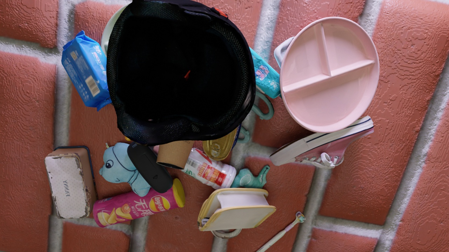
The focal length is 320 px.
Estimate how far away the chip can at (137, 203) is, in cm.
78.2
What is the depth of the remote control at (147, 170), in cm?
71.3
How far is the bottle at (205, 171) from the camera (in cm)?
75.4
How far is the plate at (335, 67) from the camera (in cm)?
64.9
